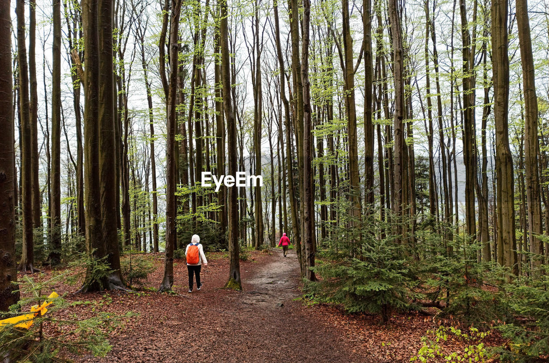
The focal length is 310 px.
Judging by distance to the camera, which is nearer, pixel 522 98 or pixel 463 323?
pixel 463 323

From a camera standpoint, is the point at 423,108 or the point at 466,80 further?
the point at 423,108

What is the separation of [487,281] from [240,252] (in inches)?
506

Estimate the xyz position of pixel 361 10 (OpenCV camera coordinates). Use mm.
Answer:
(4312, -8476, 15443)

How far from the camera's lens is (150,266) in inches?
320

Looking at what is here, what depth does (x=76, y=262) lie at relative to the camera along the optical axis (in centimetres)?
600

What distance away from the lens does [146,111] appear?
16472mm

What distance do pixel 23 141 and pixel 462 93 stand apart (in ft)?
54.5

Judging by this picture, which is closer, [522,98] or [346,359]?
[346,359]

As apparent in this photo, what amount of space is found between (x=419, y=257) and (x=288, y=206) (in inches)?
1376

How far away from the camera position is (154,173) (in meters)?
24.7

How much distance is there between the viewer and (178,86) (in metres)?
16.6

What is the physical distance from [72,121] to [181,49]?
1614 cm

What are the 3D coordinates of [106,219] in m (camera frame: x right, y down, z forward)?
(-3.84, 0.86, 7.27)

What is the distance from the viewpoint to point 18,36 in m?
8.75

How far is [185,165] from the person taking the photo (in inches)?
697

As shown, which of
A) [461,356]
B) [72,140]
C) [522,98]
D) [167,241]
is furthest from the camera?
[72,140]

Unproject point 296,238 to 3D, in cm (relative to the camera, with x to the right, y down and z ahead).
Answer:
(90, 232, 1273)

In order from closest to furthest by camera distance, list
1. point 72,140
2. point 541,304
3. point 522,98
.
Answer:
point 541,304 → point 522,98 → point 72,140

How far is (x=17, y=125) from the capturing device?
19516 millimetres

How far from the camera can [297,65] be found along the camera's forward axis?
33.9ft

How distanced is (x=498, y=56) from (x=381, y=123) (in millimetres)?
6424

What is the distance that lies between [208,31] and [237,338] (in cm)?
1700
